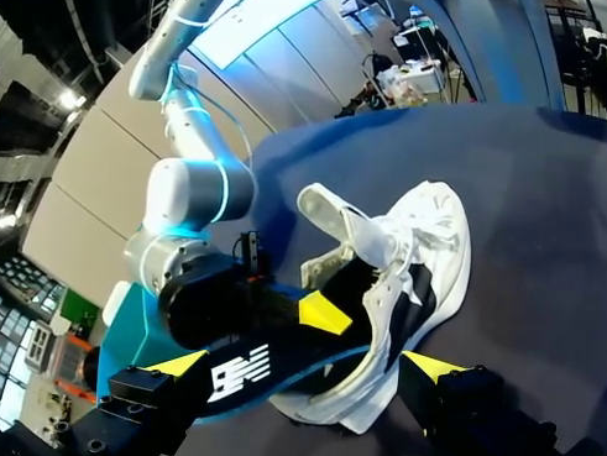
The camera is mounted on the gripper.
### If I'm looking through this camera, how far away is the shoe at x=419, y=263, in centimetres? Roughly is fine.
Roughly 20 cm from the viewpoint.

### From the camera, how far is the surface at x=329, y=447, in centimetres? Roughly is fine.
It's 20 cm away.

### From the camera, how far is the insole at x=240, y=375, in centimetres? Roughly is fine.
The camera is 13 cm from the insole at x=240, y=375.

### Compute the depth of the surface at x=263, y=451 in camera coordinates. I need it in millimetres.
I'd say 235 mm.

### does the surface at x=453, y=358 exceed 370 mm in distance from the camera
no

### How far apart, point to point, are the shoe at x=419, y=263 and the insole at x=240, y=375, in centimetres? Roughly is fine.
It comes to 16 cm.

